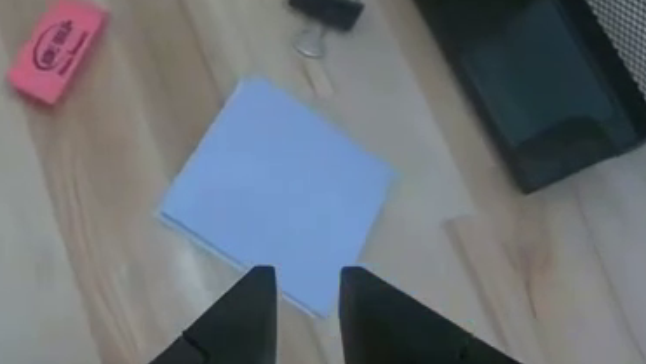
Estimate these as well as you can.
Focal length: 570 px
In the picture, if the pink rectangular eraser slid a little to the left, would the sideways gap between the pink rectangular eraser and the black binder clip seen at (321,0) widen?
1: no
2: yes
=> 2
To drag the pink rectangular eraser away from the centre of the photo, which way should it be pulled, left or right?
1: left
2: right
=> 1
